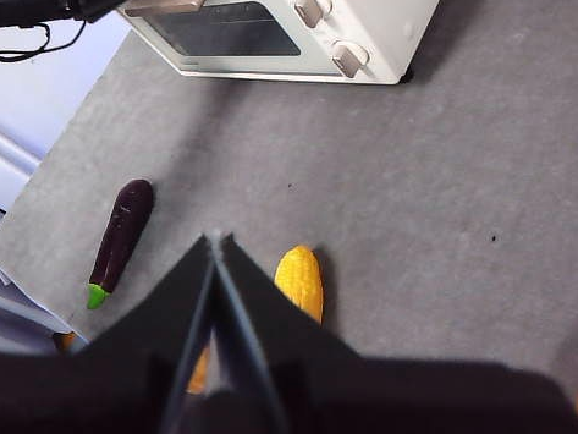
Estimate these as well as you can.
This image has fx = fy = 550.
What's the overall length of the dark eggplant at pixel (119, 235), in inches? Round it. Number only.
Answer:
6
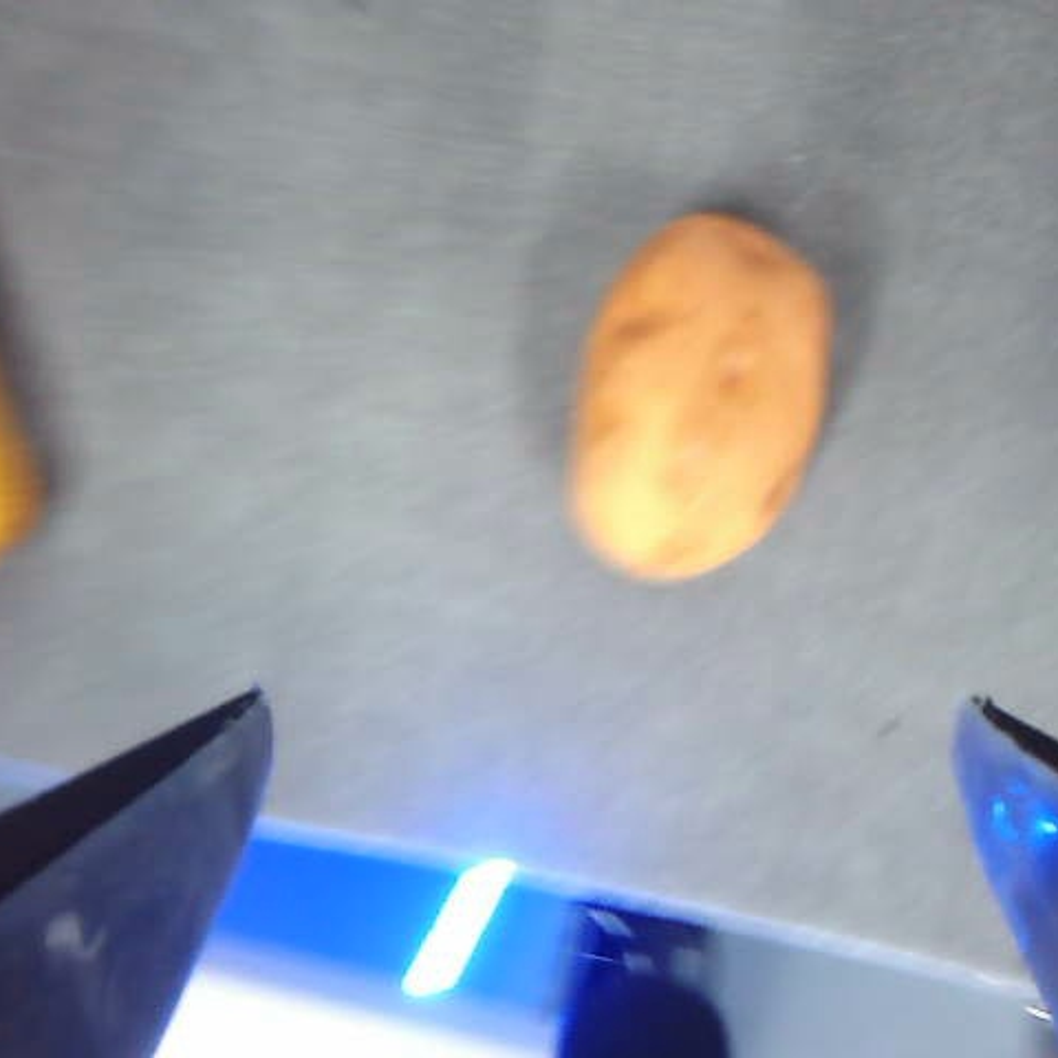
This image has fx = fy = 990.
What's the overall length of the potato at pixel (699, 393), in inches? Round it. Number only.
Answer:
4
